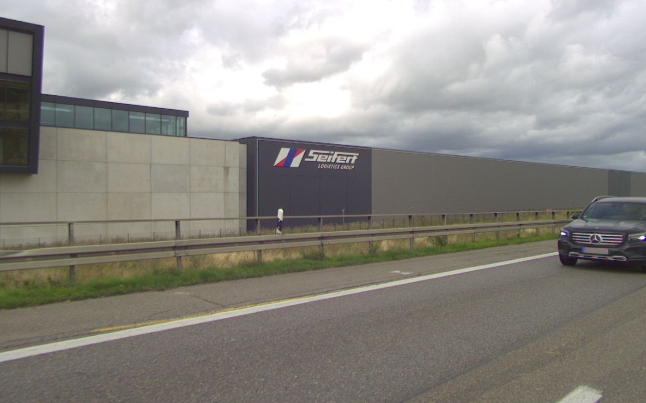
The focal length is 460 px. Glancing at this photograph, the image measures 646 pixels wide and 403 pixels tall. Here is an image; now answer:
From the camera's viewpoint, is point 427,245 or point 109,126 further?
point 109,126

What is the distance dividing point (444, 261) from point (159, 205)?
59.3 meters

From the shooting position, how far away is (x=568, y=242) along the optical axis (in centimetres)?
1154

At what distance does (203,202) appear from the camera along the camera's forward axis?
69.3 m

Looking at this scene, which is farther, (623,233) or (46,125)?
(46,125)

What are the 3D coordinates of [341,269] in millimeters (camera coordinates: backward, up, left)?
(-9867, -1388, -368)

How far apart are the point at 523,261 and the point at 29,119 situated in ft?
180

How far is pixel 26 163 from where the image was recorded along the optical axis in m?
49.7

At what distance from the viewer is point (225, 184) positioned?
236 ft

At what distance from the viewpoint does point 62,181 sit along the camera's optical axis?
55.3 metres

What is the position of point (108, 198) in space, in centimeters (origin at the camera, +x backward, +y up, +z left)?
(-5929, 33, 2906)

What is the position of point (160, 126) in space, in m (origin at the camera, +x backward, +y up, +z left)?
(-63.87, 10.39, 23.43)

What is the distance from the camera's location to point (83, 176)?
5694 centimetres

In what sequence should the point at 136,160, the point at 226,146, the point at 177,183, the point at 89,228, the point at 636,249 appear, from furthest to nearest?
the point at 226,146, the point at 177,183, the point at 136,160, the point at 89,228, the point at 636,249

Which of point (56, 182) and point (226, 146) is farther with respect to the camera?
point (226, 146)

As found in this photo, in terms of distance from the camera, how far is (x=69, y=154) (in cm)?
5577

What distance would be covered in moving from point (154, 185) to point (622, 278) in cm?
6221

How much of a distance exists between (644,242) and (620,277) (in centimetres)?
157

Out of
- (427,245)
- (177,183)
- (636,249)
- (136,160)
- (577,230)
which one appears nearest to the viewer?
(636,249)

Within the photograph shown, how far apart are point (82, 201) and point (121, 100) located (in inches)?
670

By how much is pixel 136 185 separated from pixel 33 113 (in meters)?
16.5

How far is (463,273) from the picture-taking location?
950cm

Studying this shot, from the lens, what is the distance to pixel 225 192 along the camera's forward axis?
7200cm
